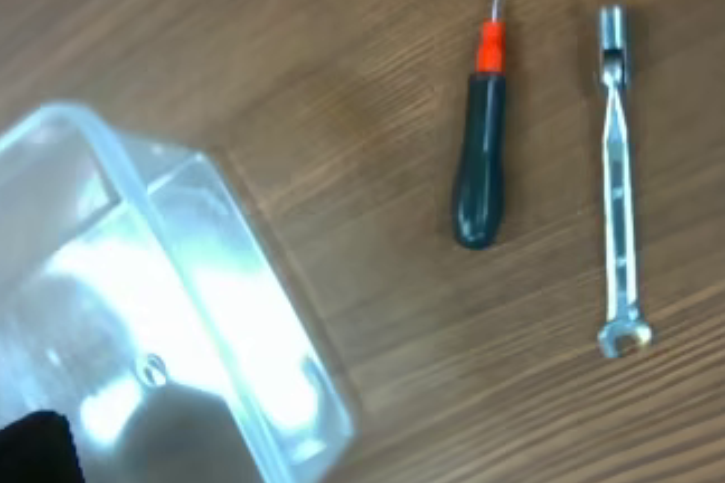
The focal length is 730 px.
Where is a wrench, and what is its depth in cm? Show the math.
Location: (625, 334)
Edges: (625, 21), (625, 352)
Apparent size = 352 − 21 = 331 px
Real size ≈ 14.0 cm
Depth = focal length × real size ÷ apparent size = 730 × 14.0 ÷ 331 = 30.9 cm
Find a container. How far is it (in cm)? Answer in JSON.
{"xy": [63, 287], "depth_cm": 38.2}
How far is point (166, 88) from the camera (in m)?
0.371
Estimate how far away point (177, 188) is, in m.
0.367
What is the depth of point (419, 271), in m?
0.334
